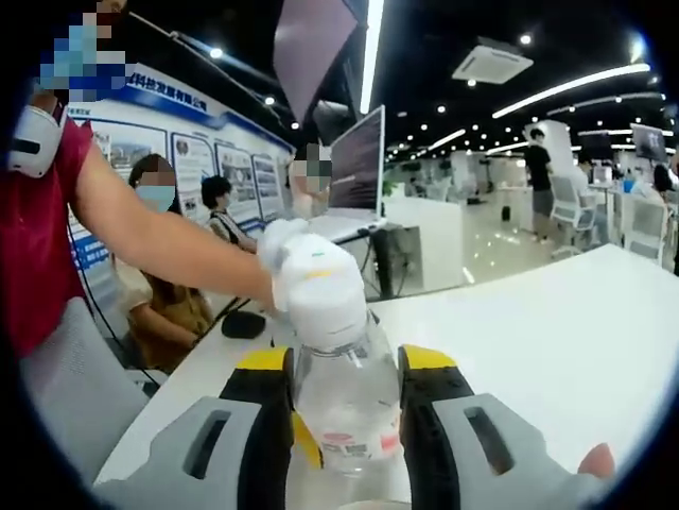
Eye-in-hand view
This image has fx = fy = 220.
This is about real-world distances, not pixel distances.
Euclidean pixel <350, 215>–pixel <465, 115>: 5.14 metres
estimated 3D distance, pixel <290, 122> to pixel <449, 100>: 3.21 metres
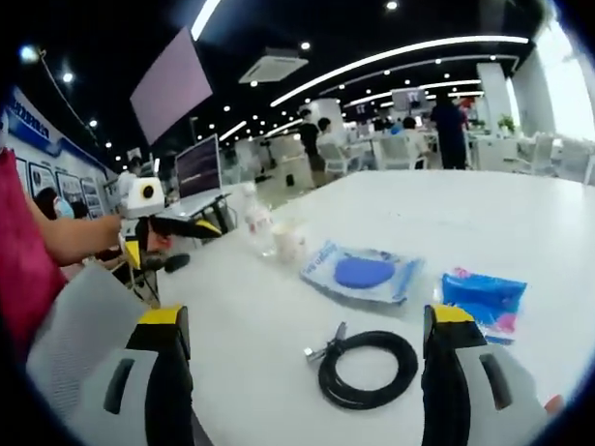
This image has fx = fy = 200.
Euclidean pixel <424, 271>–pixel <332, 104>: 5.92 metres
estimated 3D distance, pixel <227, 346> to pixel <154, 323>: 0.23 metres
